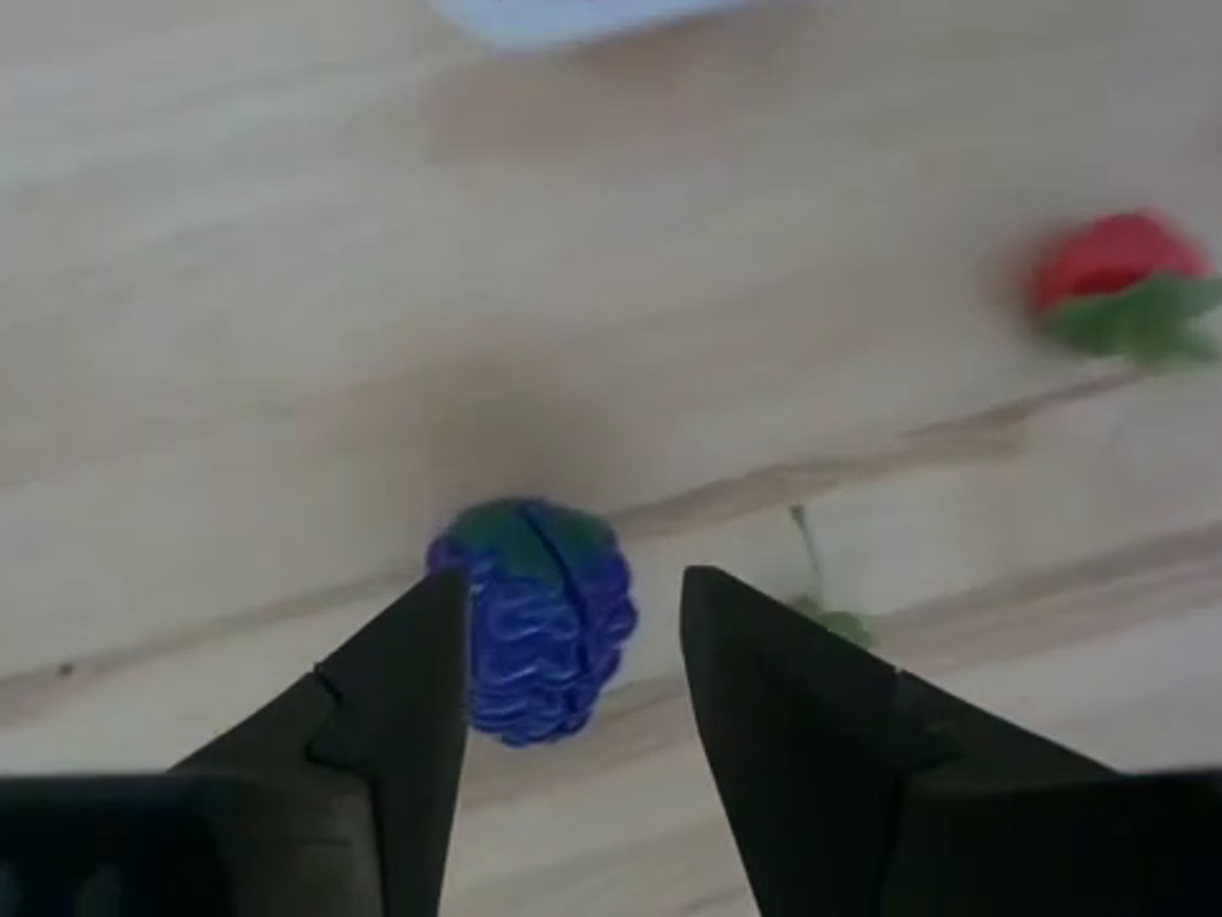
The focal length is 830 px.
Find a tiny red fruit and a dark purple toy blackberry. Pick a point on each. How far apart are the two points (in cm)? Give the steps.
Tiny red fruit: at (1126, 284), depth ≈ 18.9 cm
Dark purple toy blackberry: at (533, 548), depth ≈ 17.4 cm
Difference across the image ≈ 15.1 cm
Depth difference = 18.9 - 17.4 = 1.5 cm
Distance = √(difference across the image² + depth difference²) = √(15.1² + 1.5²) = 15.2 cm
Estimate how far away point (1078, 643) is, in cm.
23.0
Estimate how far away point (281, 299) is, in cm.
20.1
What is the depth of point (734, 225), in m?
0.205
